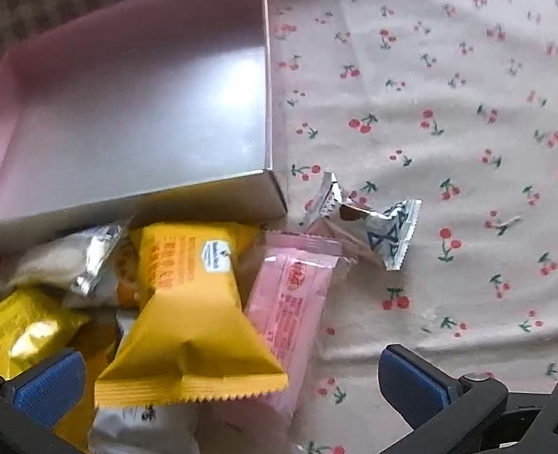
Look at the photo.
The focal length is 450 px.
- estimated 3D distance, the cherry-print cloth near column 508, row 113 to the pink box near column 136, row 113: 258 millimetres
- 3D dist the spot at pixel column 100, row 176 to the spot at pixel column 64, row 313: 106 millimetres
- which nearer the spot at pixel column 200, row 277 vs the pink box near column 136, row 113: the spot at pixel column 200, row 277
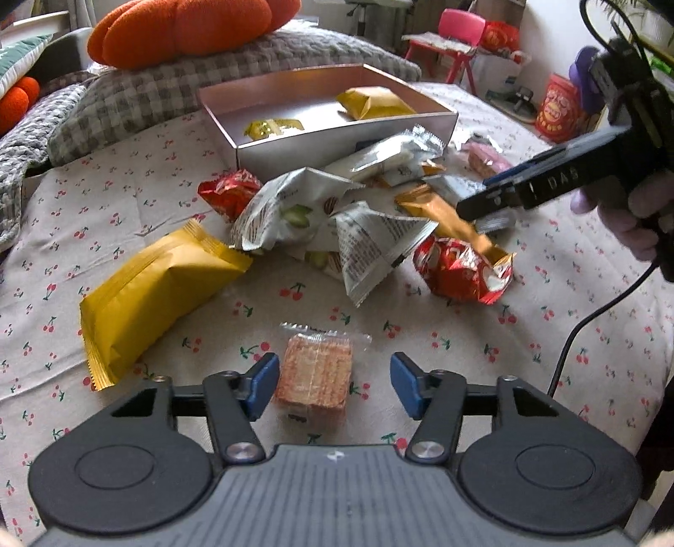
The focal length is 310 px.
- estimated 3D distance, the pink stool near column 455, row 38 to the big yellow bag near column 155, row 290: 1920 millimetres
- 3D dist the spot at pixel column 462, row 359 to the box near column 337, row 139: 204 millimetres
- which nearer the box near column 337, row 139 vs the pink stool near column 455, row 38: the box
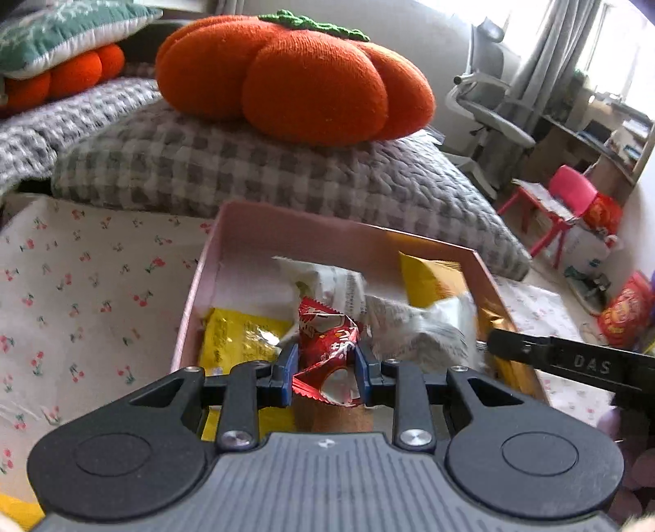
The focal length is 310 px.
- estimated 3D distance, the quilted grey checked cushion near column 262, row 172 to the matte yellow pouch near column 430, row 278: 185 millimetres
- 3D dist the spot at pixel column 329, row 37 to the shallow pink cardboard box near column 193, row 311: 297 millimetres
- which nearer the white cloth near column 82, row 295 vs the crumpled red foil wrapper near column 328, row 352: the crumpled red foil wrapper
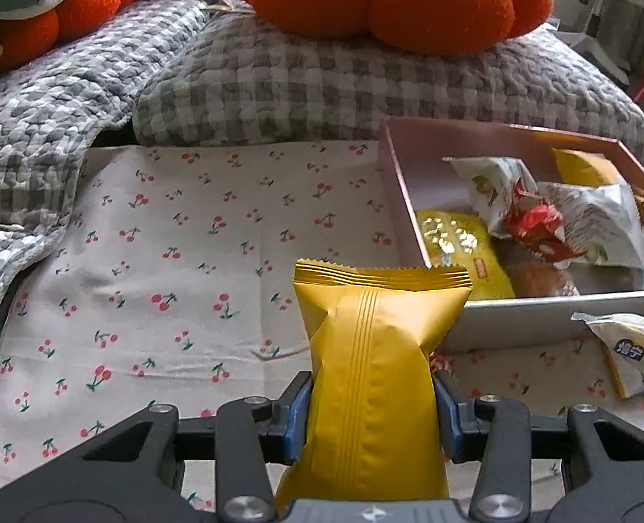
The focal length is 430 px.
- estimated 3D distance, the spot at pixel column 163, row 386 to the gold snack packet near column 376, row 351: 154 millimetres
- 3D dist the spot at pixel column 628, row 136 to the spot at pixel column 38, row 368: 602 millimetres
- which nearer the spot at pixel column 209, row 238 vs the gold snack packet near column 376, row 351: the gold snack packet near column 376, row 351
